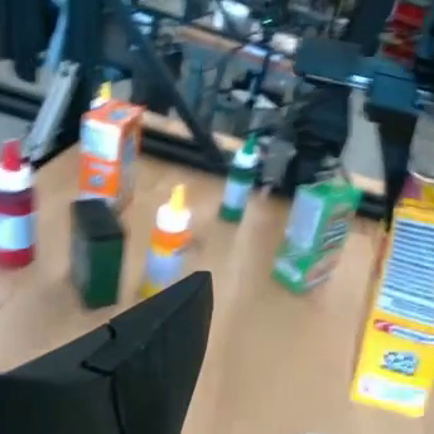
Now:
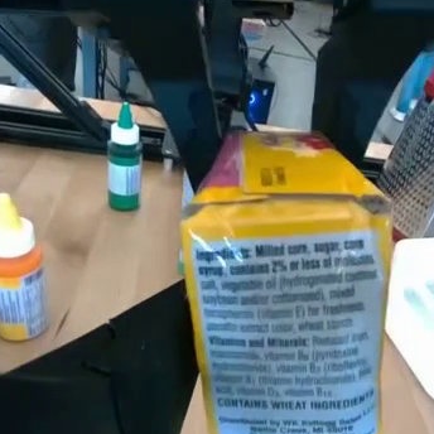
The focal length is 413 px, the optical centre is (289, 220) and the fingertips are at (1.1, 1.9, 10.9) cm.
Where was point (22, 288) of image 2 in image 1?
[170, 258]
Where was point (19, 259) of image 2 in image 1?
[174, 235]
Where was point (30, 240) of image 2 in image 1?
[186, 222]
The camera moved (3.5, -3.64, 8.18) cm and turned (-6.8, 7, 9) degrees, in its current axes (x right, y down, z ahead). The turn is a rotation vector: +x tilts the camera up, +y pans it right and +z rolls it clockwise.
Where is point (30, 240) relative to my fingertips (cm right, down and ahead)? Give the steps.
Match in image 1: (186, 222)
Lens distortion: small
Corrected for the turn = (186, 222) rotated by (6.8, -7, -9) degrees = (128, 193)
Shift in x = 128 − 30 = 98 px
Pixels from centre = 128 − 289 = -161 px
Depth = (focal length × move right − pixels from centre × move ahead) / shift = (413 × 3.5 − (-161) × 8.18) / 98 = (1445.5 − (-1316.98)) / 98 = 2762.48 / 98 = 28.2 cm
Right of the camera ≈ -17.8 cm
Down from the camera ≈ 1.3 cm
Offset = (right, down, depth) − fingertips = (-17.8, 1.3, 28.2) − (1.1, 1.9, 10.9) = (-18.9, -0.6, 17.3) cm
Between the fingers? no
